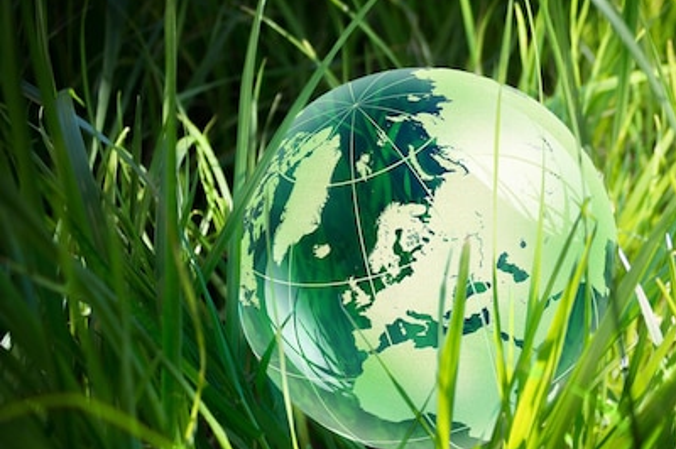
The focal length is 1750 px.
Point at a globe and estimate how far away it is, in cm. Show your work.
Pixel: (408, 248)
Endpoints: (289, 394), (553, 117)
Span in the image = √((553 − 289)² + (394 − 117)²) = 383 px
Actual span ≈ 7.9 cm
Depth = focal length × actual span / span in the image = 1750 × 7.9 / 383 = 36.1 cm
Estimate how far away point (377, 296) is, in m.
0.356
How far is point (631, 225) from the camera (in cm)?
44.9
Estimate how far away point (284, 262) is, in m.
0.362
